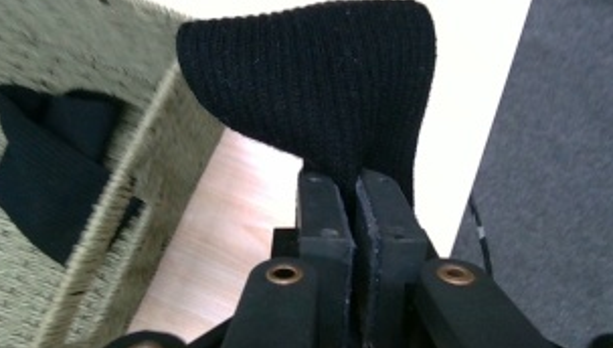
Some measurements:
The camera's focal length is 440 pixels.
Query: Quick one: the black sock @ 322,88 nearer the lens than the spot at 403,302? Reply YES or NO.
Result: NO
